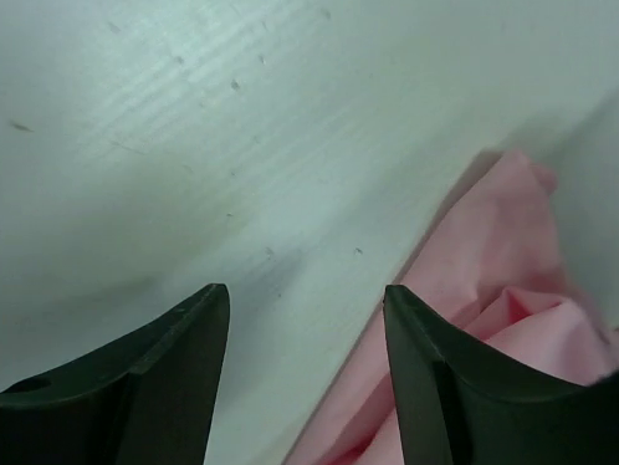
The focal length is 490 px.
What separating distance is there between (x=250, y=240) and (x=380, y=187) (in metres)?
0.06

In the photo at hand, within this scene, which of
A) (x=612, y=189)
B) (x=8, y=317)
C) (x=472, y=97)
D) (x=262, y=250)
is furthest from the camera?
(x=612, y=189)

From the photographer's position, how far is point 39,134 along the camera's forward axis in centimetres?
14.1

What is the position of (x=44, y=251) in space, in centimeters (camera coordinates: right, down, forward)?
(-8.0, 0.6, 14.8)

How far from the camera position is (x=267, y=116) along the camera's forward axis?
0.566 ft

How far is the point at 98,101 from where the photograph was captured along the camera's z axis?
0.15 metres

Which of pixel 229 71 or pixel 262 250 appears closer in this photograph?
pixel 229 71

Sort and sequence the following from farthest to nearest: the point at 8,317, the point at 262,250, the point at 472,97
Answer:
the point at 472,97, the point at 262,250, the point at 8,317

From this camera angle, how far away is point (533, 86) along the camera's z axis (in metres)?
0.23

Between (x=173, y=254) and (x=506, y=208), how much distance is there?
144 mm

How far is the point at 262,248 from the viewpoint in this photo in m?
0.18

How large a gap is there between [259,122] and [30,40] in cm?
7.1

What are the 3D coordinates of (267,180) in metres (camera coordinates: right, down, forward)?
(-0.015, -0.019, 0.178)

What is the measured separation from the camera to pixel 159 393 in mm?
89

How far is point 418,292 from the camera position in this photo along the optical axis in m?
0.21

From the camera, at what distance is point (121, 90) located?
0.487 feet

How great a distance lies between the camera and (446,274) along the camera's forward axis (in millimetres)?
211

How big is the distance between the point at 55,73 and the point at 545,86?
215 mm

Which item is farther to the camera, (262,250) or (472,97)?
(472,97)

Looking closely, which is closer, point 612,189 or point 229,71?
point 229,71

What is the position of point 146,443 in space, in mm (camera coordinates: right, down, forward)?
(-28, 36, 83)

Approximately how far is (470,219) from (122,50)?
5.93 inches

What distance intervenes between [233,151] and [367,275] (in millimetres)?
81
